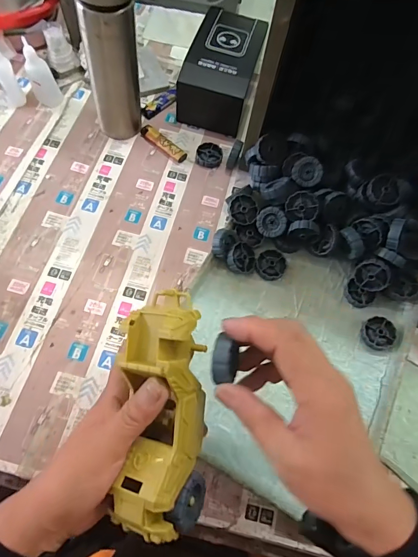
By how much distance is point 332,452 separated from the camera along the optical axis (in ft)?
0.695

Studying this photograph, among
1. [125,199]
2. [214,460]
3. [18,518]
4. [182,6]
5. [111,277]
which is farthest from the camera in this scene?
[182,6]

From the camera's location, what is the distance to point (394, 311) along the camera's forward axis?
17.80 inches

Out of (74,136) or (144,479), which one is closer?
(144,479)

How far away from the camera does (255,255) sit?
0.460 m

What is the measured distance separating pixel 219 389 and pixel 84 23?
418mm

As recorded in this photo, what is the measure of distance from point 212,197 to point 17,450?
1.238 ft

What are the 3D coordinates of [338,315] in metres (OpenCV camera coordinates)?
(0.159, 0.046, 0.445)

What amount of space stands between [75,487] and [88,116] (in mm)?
502

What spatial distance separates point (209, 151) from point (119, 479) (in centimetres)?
43.4

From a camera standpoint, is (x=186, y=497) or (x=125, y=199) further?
(x=125, y=199)

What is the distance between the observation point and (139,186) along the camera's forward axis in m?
0.507

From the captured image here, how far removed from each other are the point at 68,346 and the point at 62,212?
0.184 m

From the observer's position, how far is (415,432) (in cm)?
39.5

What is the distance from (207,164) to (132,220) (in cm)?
14.1

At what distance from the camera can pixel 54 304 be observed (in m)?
0.427

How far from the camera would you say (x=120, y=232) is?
0.475 meters

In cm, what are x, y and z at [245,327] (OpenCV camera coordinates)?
(2.6, 3.5, 25.7)

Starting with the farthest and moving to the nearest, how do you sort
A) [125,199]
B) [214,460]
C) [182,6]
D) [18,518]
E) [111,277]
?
[182,6] → [125,199] → [111,277] → [214,460] → [18,518]

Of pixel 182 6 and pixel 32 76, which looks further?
pixel 182 6

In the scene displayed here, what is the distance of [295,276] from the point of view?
461mm

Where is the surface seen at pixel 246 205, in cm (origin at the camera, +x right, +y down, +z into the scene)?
(4.7, -9.3, 46.2)

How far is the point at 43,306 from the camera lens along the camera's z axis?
0.424 metres
